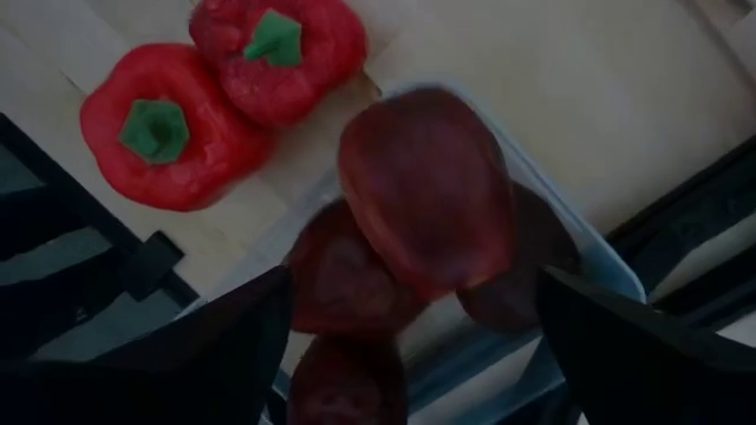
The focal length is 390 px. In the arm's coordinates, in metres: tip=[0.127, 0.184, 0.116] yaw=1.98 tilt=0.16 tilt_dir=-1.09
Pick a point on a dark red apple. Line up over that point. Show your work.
Dark red apple: pixel (425, 189)
Where the gripper would land: (424, 238)
Error right in the picture ≈ 0.000 m
Error up in the picture ≈ 0.017 m
Picture right, in the arm's axes = (cos(yaw), sin(yaw)) = (cos(1.98), sin(1.98)) = (-0.398, 0.917)
Picture up, in the arm's axes = (-sin(yaw), cos(yaw)) = (-0.917, -0.398)
Move = error right × picture right + error up × picture up = 0.000 × (-0.398, 0.917) + 0.017 × (-0.917, -0.398) = (-0.016, -0.007) m
Goal = tip + move = (0.127, 0.184) + (-0.016, -0.007) = (0.111, 0.177) m
Length of the move = √((-0.016)² + (-0.007)²) = 0.017 m
Lined up before moving (within 0.02 m)? 0.017 < 0.02, so yes
